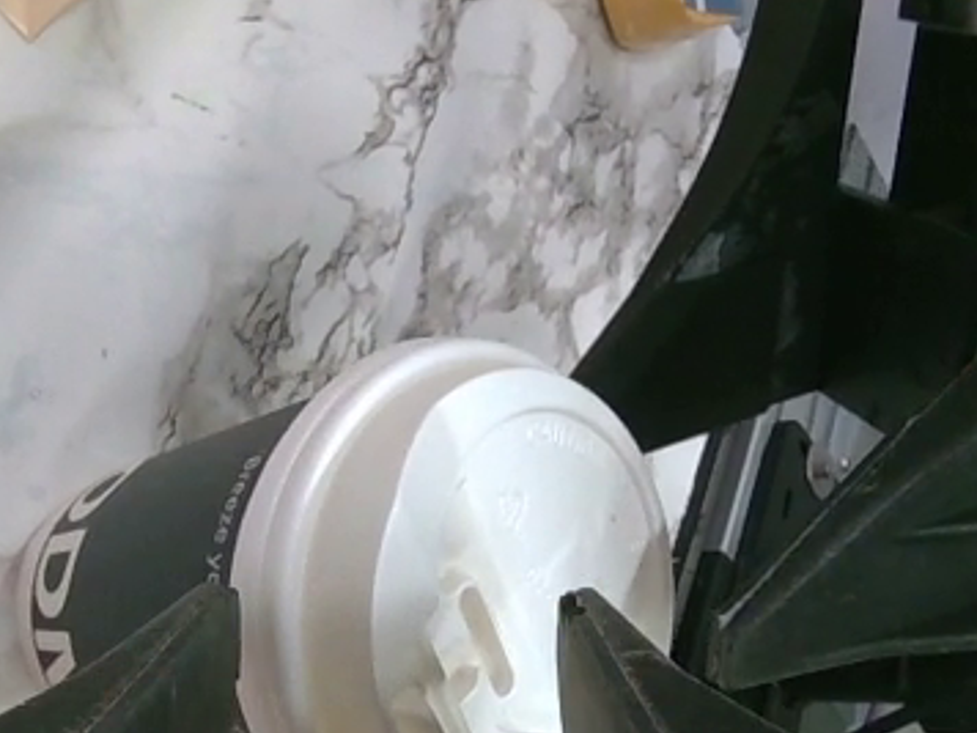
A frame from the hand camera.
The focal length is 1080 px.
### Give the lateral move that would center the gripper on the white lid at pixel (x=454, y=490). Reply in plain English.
For the white lid at pixel (x=454, y=490): 0.008 m to the right.

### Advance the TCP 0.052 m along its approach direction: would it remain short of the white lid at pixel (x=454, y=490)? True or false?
False

